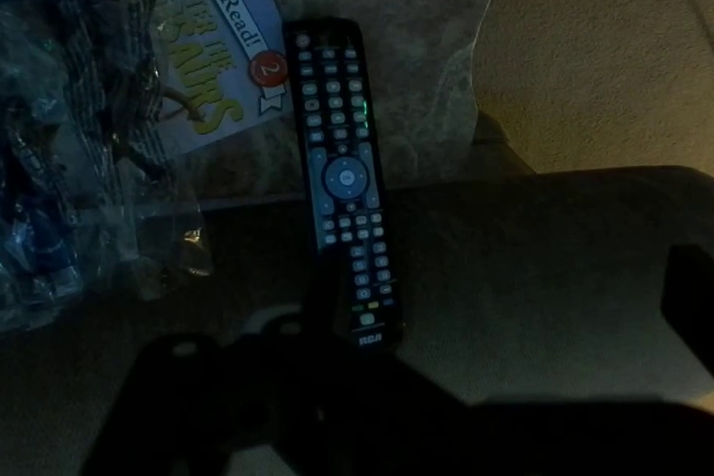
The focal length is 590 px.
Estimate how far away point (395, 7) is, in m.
0.396
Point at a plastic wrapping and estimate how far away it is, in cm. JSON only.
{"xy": [62, 105], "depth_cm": 30.7}
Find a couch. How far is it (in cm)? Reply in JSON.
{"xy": [564, 241], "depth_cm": 45.1}
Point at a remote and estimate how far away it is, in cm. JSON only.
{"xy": [342, 169], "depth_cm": 35.2}
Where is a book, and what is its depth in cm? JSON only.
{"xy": [224, 15], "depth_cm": 36.0}
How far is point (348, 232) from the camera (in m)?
0.350
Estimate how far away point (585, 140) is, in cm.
125.7
